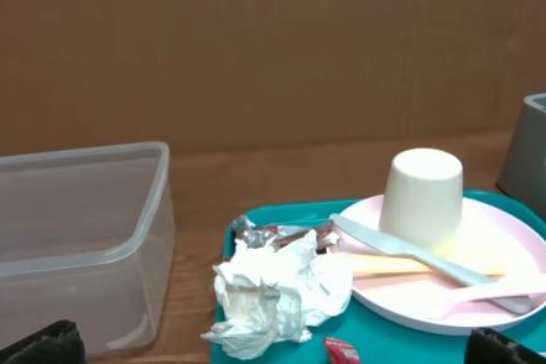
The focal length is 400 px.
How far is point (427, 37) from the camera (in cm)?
54.5
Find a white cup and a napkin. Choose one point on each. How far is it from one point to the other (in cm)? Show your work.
White cup: pixel (424, 195), depth ≈ 32.7 cm
Napkin: pixel (282, 291), depth ≈ 26.3 cm
Gap across the image ≈ 13.3 cm
Depth gap = 32.7 - 26.3 = 6.4 cm
Total distance = sqrt(gap across the image^2 + depth gap^2) = sqrt(13.3^2 + 6.4^2) = 14.8 cm
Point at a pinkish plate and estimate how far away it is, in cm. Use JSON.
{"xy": [500, 244], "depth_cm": 36.7}
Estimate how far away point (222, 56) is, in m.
0.55
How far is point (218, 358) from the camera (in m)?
0.27
